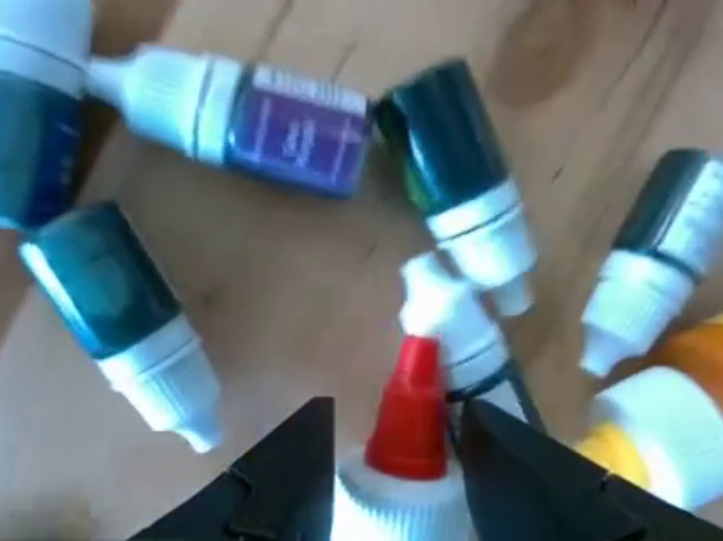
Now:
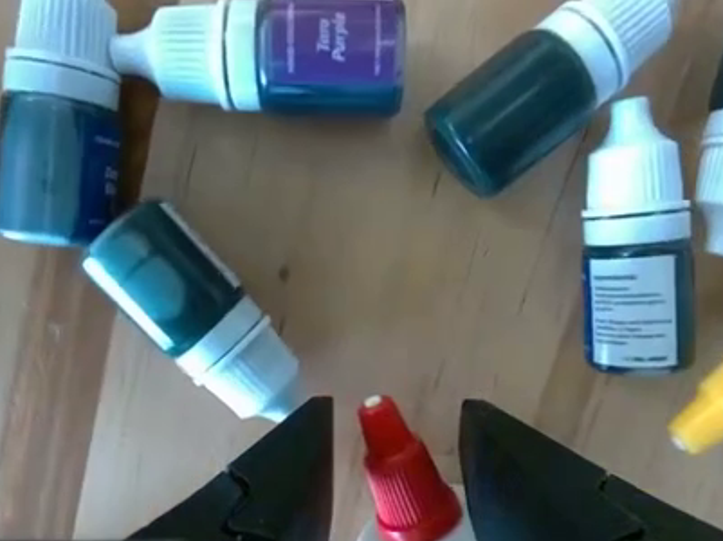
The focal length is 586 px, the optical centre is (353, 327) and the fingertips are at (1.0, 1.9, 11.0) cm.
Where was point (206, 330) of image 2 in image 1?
[138, 339]
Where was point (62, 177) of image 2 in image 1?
[18, 160]
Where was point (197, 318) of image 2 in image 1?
[131, 324]
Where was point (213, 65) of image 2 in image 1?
[185, 118]
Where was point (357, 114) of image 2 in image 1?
[309, 192]
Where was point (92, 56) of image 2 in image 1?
[75, 52]
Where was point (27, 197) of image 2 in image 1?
out of view
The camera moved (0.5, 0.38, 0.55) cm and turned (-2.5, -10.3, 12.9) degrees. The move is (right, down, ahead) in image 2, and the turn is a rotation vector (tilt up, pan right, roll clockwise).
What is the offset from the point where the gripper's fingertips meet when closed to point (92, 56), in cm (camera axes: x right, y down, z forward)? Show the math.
In image 1: (75, 52)
Lens distortion: small
With the camera's turn undone = (75, 52) rotated by (2.5, 10.3, -12.9) degrees = (138, 96)
Disparity in x = 138 - 92 = 46 px
Pixels from centre = 138 - 353 = -215 px
Depth = (focal length × move right - pixels from centre × move ahead) / disparity = (586 × 0.5 - (-215) × 0.55) / 46 = (293 - (-118.25)) / 46 = 411.25 / 46 = 8.9 cm
Right of the camera = (x - centre x) × depth / focal length = (92 - 353) × 8.9 / 586 = -4.0 cm
Down from the camera = (y - centre y) × depth / focal length = (56 - 327) × 8.9 / 586 = -4.1 cm
Offset = (right, down, depth) - fingertips = (-4.0, -4.1, 8.9) - (1.0, 1.9, 11.0) = (-5.0, -6.0, -2.1) cm
Would closing now pinch that exact spot? no
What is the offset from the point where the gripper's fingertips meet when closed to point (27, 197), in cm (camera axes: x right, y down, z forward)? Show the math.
In image 1: out of view, so can't triangulate
Depth ≈ 9.3 cm
Right of the camera = (x - centre x) × depth / focal length = (27 - 353) × 9.3 / 586 = -5.2 cm
Down from the camera = (y - centre y) × depth / focal length = (197 - 327) × 9.3 / 586 = -2.1 cm
Offset = (right, down, depth) - fingertips = (-5.2, -2.1, 9.3) - (1.0, 1.9, 11.0) = (-6.2, -4.0, -1.7) cm
Would closing now pinch that exact spot? no
